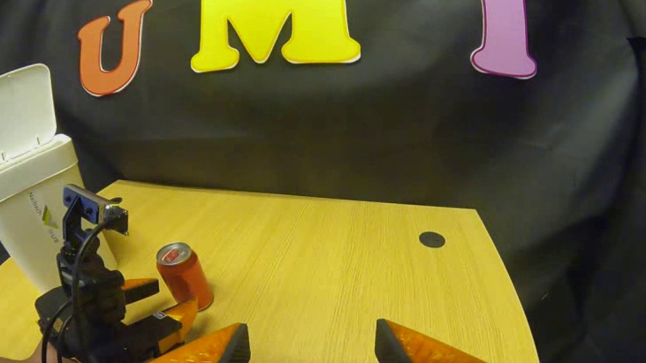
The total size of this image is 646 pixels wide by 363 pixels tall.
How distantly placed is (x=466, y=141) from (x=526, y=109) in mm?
167

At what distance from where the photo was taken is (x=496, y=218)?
0.612 metres

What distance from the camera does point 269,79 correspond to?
0.517m

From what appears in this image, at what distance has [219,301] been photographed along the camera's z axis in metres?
0.376

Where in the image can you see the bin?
[27,211]

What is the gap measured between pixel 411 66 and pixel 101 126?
2.647ft

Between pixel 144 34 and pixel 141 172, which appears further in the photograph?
pixel 141 172

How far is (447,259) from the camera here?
0.479m

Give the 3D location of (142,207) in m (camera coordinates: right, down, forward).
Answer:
(-0.468, 0.070, 0.625)

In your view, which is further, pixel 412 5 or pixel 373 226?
pixel 373 226

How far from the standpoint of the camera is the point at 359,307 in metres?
0.378

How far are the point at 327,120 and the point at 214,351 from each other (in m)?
0.504

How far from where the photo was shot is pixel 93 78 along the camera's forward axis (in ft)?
1.781

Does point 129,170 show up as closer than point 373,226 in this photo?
No

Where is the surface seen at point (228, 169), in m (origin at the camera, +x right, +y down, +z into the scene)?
(-0.228, -0.036, 0.656)

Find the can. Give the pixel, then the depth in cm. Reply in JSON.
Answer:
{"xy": [184, 275], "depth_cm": 32.1}

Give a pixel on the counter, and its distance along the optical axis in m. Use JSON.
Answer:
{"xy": [321, 273], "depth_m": 0.449}

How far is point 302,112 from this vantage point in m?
0.545

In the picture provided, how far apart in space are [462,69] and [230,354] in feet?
1.863

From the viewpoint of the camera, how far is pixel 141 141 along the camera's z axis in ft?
2.055
